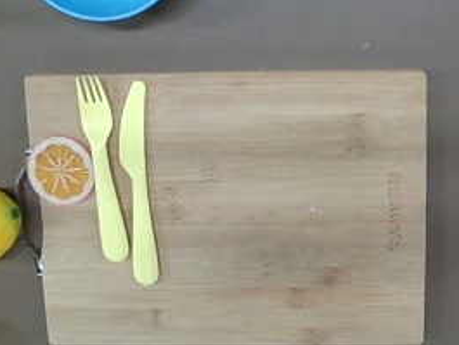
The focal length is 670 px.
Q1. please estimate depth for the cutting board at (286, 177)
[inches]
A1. 22.0 in

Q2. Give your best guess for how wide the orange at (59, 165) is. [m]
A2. 0.054 m

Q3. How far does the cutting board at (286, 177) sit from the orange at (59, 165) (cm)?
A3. 18.8 cm

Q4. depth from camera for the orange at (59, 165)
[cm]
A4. 55.5 cm

